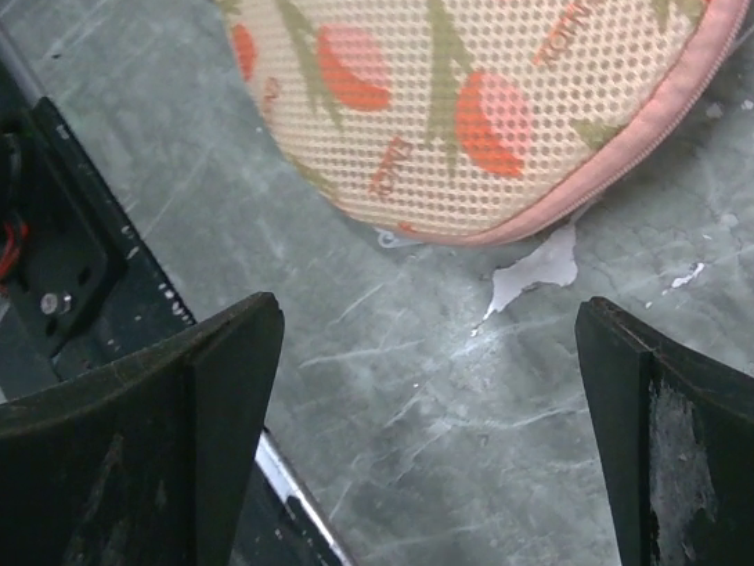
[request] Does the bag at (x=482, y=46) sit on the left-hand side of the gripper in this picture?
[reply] no
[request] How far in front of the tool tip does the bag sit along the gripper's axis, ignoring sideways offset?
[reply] 61 millimetres
